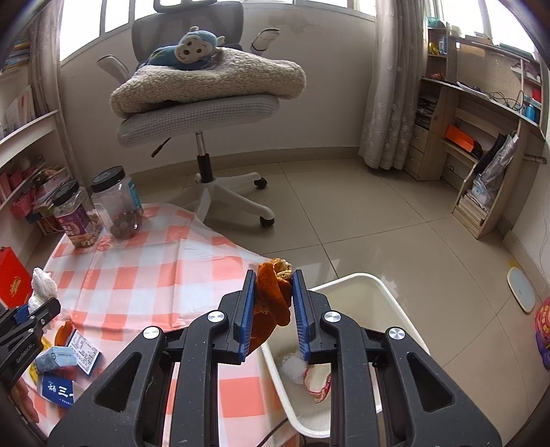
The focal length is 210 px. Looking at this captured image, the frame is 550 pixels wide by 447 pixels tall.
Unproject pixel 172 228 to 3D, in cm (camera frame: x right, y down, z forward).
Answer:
(-23.6, 0.8, 44.7)

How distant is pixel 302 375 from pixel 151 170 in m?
1.37

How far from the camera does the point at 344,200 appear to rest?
1.00 m

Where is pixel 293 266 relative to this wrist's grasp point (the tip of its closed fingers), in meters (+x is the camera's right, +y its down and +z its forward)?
(0.060, 0.102, 0.575)

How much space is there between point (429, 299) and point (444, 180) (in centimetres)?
123.0

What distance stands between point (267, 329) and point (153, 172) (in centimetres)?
140.5

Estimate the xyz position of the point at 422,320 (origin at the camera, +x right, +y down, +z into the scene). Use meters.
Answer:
(0.468, 0.304, 0.503)

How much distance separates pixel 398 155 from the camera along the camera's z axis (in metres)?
1.16

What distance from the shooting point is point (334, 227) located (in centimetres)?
85.6

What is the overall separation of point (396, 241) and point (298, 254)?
425 mm

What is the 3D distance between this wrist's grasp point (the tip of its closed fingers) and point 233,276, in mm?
245

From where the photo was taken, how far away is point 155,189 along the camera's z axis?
3.775ft

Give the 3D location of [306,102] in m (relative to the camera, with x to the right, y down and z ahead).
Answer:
(0.196, -0.755, 1.145)

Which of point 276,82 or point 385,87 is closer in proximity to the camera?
point 276,82

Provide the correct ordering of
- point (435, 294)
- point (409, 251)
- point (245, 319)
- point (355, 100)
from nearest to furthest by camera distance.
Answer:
point (245, 319) < point (435, 294) < point (409, 251) < point (355, 100)

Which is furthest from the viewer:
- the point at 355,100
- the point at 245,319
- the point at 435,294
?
the point at 355,100

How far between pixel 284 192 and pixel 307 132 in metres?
0.51

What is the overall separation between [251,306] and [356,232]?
2.681 ft

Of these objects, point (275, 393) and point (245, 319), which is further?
point (275, 393)

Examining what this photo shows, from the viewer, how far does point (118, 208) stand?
38.4cm

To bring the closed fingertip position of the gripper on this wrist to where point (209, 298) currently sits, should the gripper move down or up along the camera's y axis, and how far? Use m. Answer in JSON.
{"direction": "down", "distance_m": 0.083}

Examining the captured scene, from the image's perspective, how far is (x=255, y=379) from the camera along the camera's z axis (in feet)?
0.73

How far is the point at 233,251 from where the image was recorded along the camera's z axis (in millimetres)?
417

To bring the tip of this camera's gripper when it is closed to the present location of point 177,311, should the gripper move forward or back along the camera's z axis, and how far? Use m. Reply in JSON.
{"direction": "forward", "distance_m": 0.168}

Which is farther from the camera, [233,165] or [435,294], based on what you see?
[233,165]

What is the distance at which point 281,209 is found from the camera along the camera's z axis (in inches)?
37.49

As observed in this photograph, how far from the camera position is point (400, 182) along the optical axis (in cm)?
116.7
